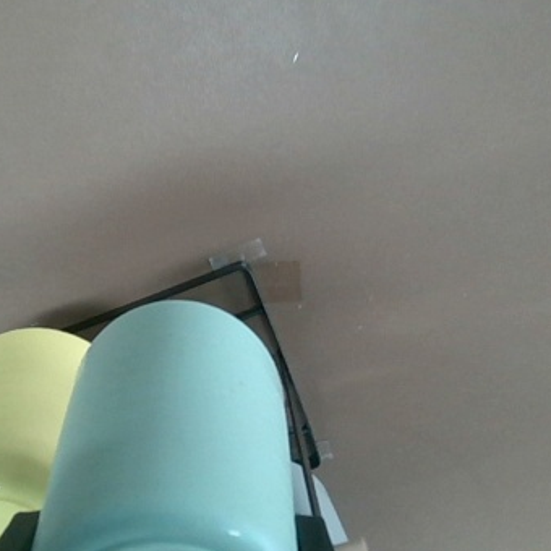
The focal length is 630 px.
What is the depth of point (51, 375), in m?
0.242
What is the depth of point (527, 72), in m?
0.313
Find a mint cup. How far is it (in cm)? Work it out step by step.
Location: (164, 461)
Edges: (44, 502), (292, 502)
Apparent size = 292 - 44 = 248 px
Real size ≈ 5.6 cm
Depth = focal length * real size / apparent size = 630 * 5.6 / 248 = 14.2 cm
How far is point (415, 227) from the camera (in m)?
0.338
